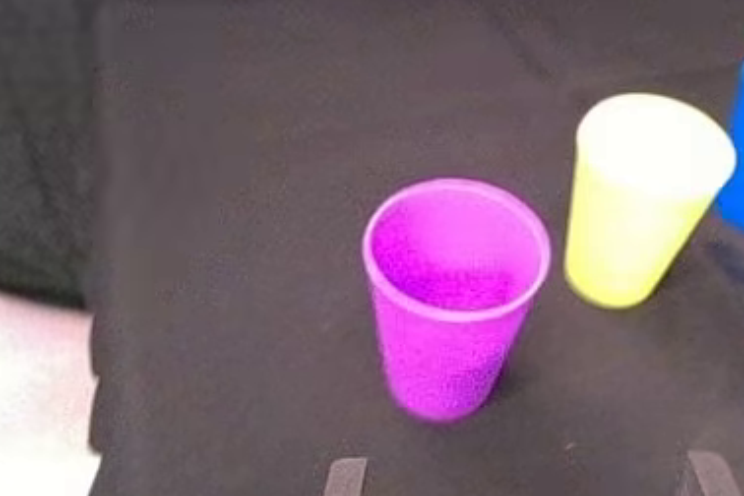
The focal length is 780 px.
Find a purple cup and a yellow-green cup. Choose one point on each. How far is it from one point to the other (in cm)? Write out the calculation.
Purple cup: at (455, 252), depth ≈ 30.8 cm
Yellow-green cup: at (656, 160), depth ≈ 33.0 cm
Gap in the image plane ≈ 9.3 cm
Depth gap = 33.0 − 30.8 = 2.2 cm
Straight-line distance = √(gap in the image plane² + depth gap²) = √(9.3² + 2.2²) = 9.6 cm
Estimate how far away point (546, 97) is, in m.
0.473
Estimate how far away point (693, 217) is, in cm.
31.9
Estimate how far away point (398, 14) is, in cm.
51.6
